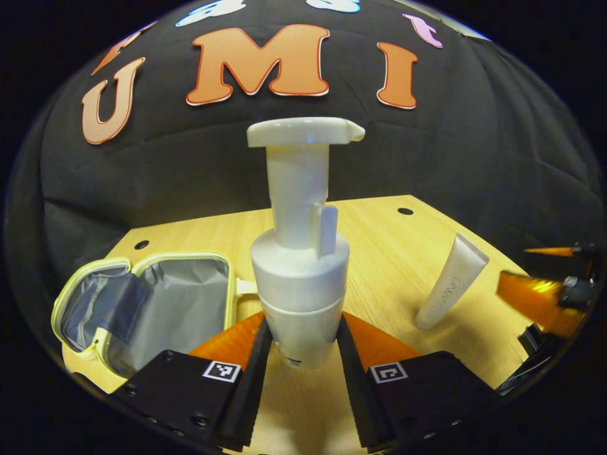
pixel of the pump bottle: (x=300, y=266)
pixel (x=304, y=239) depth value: 8.1 centimetres
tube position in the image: (x=450, y=281)
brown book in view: no
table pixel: (x=382, y=252)
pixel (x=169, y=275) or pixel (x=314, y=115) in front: pixel (x=169, y=275)
